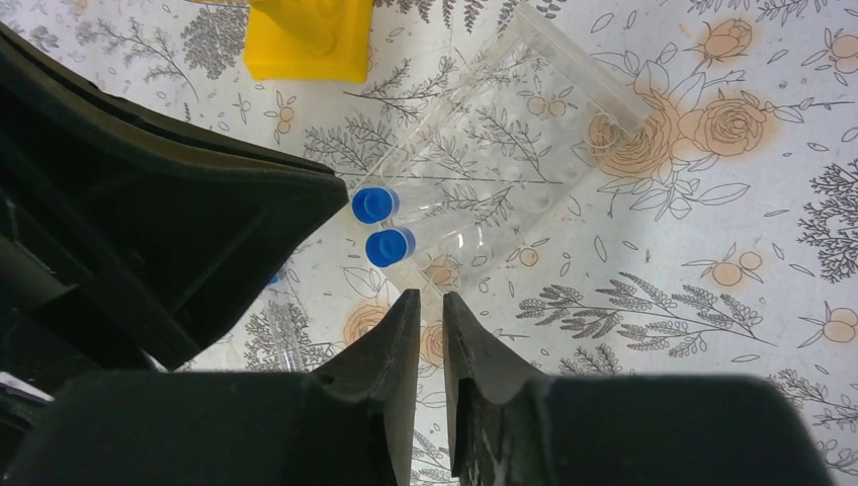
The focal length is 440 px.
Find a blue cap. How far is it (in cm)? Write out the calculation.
Location: (389, 242)
Endpoints: (366, 254), (414, 238)
Span in pixels = sqrt((414 - 366)^2 + (254 - 238)^2) = 51 px
Actual span: about 1.9 cm
Distance from the camera = focal length * actual span / span in pixels = 440 * 1.9 / 51 = 16.4 cm
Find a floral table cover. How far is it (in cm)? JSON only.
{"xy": [683, 272], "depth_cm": 20.3}
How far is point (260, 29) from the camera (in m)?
0.257
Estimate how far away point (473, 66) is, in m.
0.233
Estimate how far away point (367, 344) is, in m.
0.096
